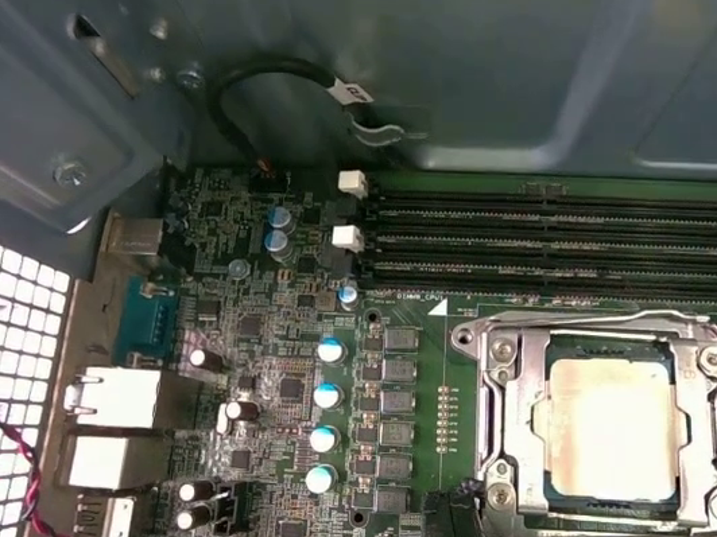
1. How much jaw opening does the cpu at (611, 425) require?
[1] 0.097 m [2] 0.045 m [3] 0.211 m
2
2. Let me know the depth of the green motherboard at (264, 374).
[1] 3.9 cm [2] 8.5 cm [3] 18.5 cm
3
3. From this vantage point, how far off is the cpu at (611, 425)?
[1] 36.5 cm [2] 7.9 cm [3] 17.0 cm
3
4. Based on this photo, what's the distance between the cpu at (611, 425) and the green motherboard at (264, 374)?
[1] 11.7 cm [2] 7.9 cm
1
